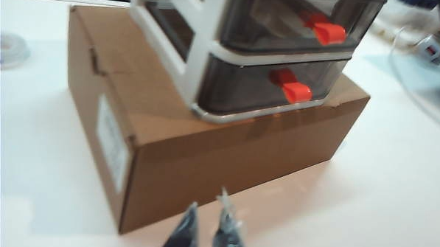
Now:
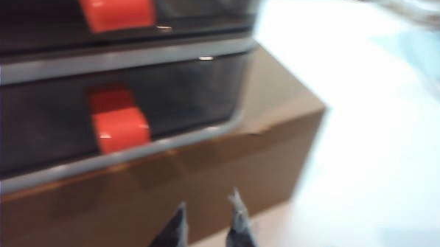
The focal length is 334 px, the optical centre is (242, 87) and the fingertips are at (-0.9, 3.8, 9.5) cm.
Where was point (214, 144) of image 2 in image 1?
[315, 109]
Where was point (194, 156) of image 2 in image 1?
[305, 116]
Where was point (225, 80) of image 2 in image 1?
[322, 73]
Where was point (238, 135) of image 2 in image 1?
[326, 106]
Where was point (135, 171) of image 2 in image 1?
[282, 118]
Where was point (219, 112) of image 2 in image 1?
[320, 91]
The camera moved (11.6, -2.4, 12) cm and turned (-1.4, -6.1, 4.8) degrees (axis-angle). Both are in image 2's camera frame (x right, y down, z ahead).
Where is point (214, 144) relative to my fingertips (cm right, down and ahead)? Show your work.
Match in image 1: (315, 109)
Lens distortion: small
Without the rotation = (315, 109) rotated by (1.4, 6.1, -4.8) degrees = (354, 93)
Shift in x = 354 − 214 = 140 px
Pixels from centre = 354 − 242 = 112 px
Depth = (focal length × move right − pixels from centre × move ahead) / shift = (334 × 11.6 − 112 × 12) / 140 = (3874.4 − 1344) / 140 = 2530.4 / 140 = 18.1 cm
Right of the camera = (x − centre x) × depth / focal length = (214 − 242) × 18.1 / 334 = -1.5 cm
Down from the camera = (y − centre y) × depth / focal length = (144 − 87) × 18.1 / 334 = 3.1 cm
From the fingertips = (right, down, depth) − fingertips = (-1.5, 3.1, 18.1) − (-0.9, 3.8, 9.5) = (-0.6, -0.7, 8.6) cm
Between the fingers? no
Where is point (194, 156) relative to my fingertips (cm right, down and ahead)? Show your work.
Match in image 1: (305, 116)
Lens distortion: small
Without the rotation = (305, 116) rotated by (1.4, 6.1, -4.8) degrees = (344, 101)
Shift in x = 344 − 194 = 150 px
Pixels from centre = 344 − 242 = 102 px
Depth = (focal length × move right − pixels from centre × move ahead) / shift = (334 × 11.6 − 102 × 12) / 150 = (3874.4 − 1224) / 150 = 2650.4 / 150 = 17.7 cm
Right of the camera = (x − centre x) × depth / focal length = (194 − 242) × 17.7 / 334 = -2.5 cm
Down from the camera = (y − centre y) × depth / focal length = (156 − 87) × 17.7 / 334 = 3.7 cm
From the fingertips = (right, down, depth) − fingertips = (-2.5, 3.7, 17.7) − (-0.9, 3.8, 9.5) = (-1.6, -0.1, 8.2) cm
Between the fingers? no
